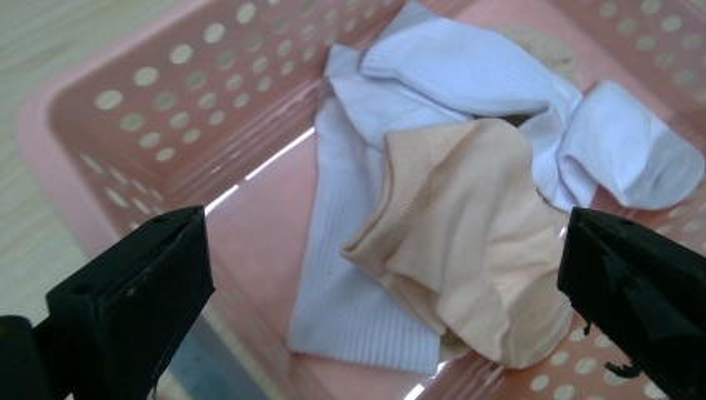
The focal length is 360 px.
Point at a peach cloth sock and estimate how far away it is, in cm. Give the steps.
Position in the image: (457, 244)
Endpoints: (430, 326), (524, 137)
Span in the image = sqrt((524 - 430)**2 + (326 - 137)**2) = 211 px
Real span ~ 9.1 cm
Distance = focal length * real span / span in the image = 360 * 9.1 / 211 = 15.5 cm
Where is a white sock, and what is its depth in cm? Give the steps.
Position in the image: (623, 150)
Endpoints: (574, 121), (672, 204)
Span in the image = sqrt((672 - 574)**2 + (204 - 121)**2) = 128 px
Real span ~ 6.8 cm
Distance = focal length * real span / span in the image = 360 * 6.8 / 128 = 19.1 cm
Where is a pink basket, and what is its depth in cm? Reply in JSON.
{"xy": [150, 130], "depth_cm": 15.2}
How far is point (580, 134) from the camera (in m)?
0.198
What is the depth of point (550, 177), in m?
0.192
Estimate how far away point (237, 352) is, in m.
0.112
